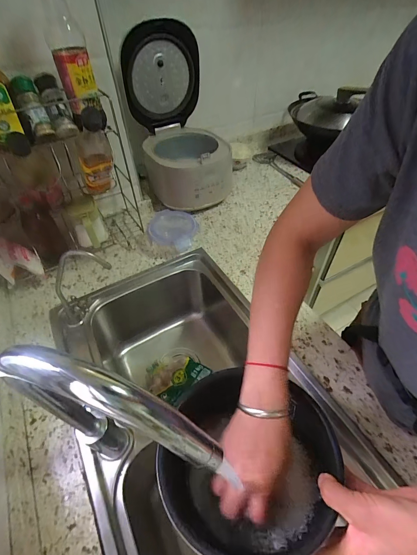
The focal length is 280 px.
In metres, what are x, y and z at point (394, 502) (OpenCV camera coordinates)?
(0.163, 0.198, 0.247)

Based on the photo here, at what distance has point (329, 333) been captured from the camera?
57.9cm

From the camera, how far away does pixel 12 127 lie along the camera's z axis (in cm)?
51.1

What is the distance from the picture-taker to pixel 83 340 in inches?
23.68

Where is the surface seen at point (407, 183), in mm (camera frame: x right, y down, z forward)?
(173, -82, 244)

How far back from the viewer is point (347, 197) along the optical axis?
289 millimetres

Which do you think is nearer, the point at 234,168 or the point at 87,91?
the point at 87,91

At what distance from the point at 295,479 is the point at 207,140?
93.0cm

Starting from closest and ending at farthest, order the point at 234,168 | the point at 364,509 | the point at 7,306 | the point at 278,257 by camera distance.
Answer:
1. the point at 364,509
2. the point at 278,257
3. the point at 7,306
4. the point at 234,168

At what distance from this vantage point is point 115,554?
1.220 feet

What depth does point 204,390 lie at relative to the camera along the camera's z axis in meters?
0.396

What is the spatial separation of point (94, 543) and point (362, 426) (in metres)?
0.432

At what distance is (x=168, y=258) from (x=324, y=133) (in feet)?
2.308

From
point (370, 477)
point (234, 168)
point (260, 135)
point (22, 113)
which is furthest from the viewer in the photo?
point (260, 135)

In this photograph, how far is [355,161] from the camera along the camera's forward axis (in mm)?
268

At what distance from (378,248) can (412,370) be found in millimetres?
145

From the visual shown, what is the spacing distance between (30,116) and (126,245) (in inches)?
13.53

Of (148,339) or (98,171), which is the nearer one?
(98,171)

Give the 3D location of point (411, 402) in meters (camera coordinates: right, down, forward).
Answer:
(0.266, 0.164, 0.368)

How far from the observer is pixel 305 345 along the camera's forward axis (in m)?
0.564

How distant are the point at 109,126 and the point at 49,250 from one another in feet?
1.027

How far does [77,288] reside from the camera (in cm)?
68.7

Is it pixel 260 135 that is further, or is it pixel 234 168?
pixel 260 135
